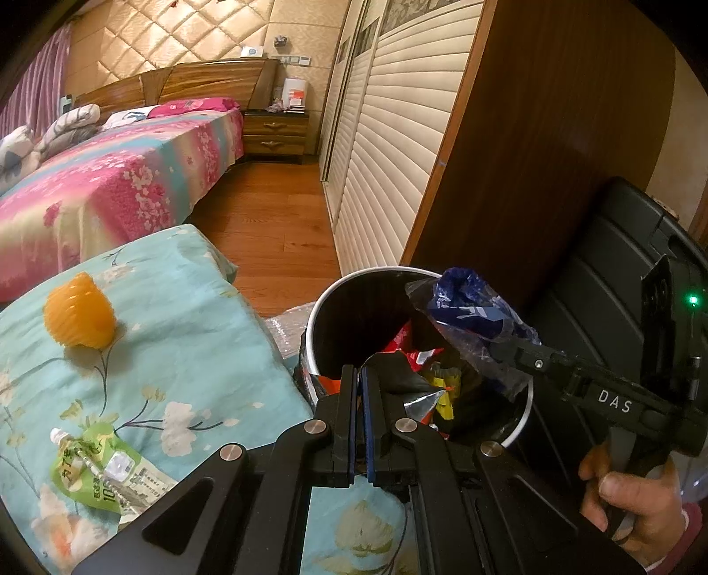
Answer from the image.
Give me the range from the camera to point (305,76). Report lengths in cm.

160.1 cm, roughly.

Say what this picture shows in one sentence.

A hand-held gripper reaches over a cloth-covered surface in a bedroom, while another gripper marked DAS holds a crumpled plastic wrapper over a bin.

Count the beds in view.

One bed.

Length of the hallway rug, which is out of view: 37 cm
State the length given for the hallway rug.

The hallway rug is given as 37 cm long.

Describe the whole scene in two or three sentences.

In the foreground, dark gripper jaws extend over a pale blue floral cloth with a ridged orange object and a green pouch on it. A round bin with wrappers inside stands beside it, and a hand on the right holds a second gripper gripping a blue and clear plastic wrapper. Behind them are a bed with a colourful floral cover, a wooden nightstand, a wooden floor and a wardrobe with slatted white doors.

If I drew a straight line from point (305,76) to the pale blue floral cloth located at (177,354), how long would it be (cm)?

They're about 233.8 cm apart.

Let me know the depth of the pale blue floral cloth located at (177,354). Report lengths in cm.

Depth: 18.3 cm.

From where this photo was taken, how far away is point (479,454) (cm)?

Estimated at 6.4 cm.

